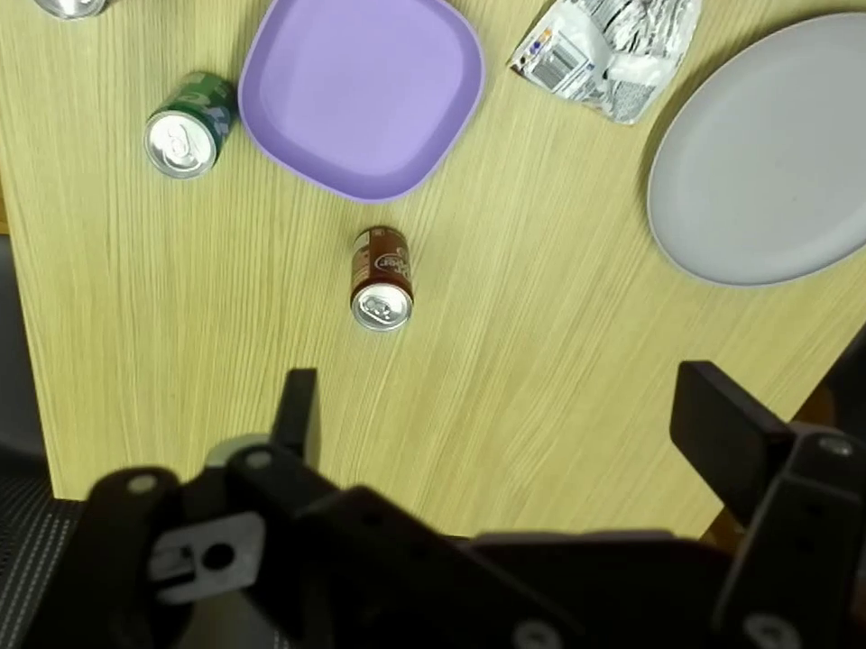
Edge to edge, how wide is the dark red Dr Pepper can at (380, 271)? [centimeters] 5.3
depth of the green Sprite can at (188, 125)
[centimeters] 48.9
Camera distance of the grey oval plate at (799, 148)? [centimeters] 58.7
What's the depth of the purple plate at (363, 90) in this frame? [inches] 22.4
